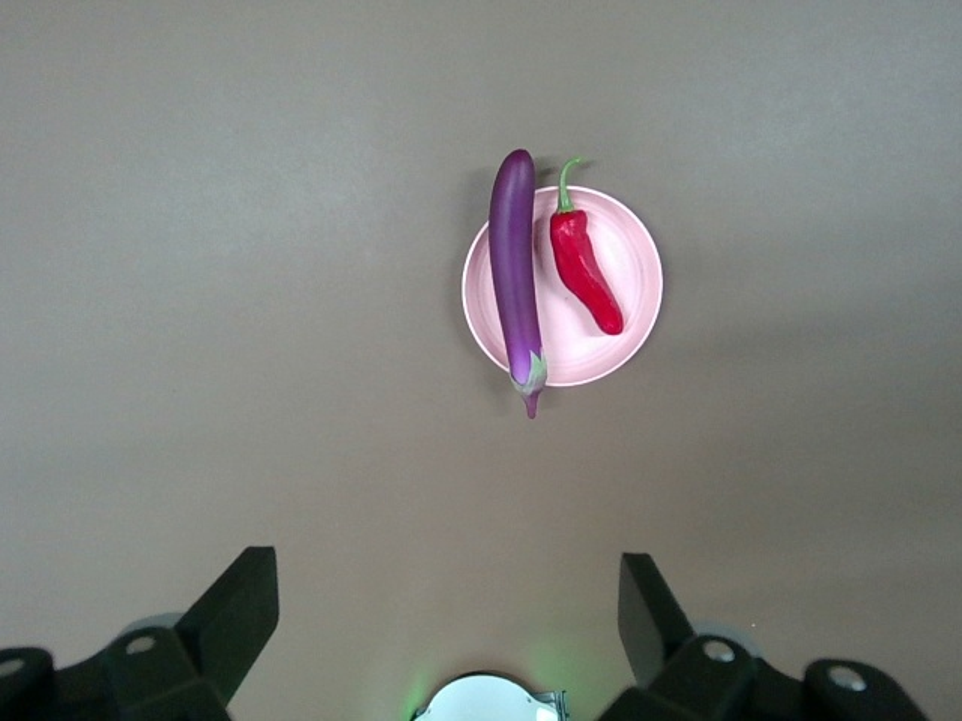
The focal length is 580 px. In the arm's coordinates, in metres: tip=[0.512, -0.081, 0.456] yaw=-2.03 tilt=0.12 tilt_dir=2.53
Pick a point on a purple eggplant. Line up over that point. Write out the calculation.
Purple eggplant: at (514, 263)
Where the gripper would land: (483, 340)
Error right in the image ≈ 0.031 m
Error up in the image ≈ 0.077 m
Image right, in the arm's axes = (cos(yaw), sin(yaw)) = (cos(-2.03), sin(-2.03)) = (-0.443, -0.896)
Image up, in the arm's axes = (-sin(yaw), cos(yaw)) = (0.896, -0.443)
Move = error right × image right + error up × image up = 0.031 × (-0.443, -0.896) + 0.077 × (0.896, -0.443) = (0.055, -0.062) m
Goal = tip + move = (0.512, -0.081) + (0.055, -0.062) = (0.567, -0.143) m
Distance to move = √(0.055² + (-0.062)²) = 0.083 m
Lined up before the move (within 0.02 m)? 0.083 ≥ 0.02, so no
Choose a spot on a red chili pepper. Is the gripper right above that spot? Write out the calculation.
Red chili pepper: at (585, 274)
Where the gripper would land: (483, 340)
Error right in the image ≈ 0.100 m
Error up in the image ≈ 0.065 m
Image right, in the arm's axes = (cos(yaw), sin(yaw)) = (cos(-2.03), sin(-2.03)) = (-0.443, -0.896)
Image up, in the arm's axes = (-sin(yaw), cos(yaw)) = (0.896, -0.443)
Move = error right × image right + error up × image up = 0.100 × (-0.443, -0.896) + 0.065 × (0.896, -0.443) = (0.014, -0.118) m
Goal = tip + move = (0.512, -0.081) + (0.014, -0.118) = (0.526, -0.199) m
Distance to move = √(0.014² + (-0.118)²) = 0.119 m
Lined up (within 0.02 m)? 0.119 ≥ 0.02, so no
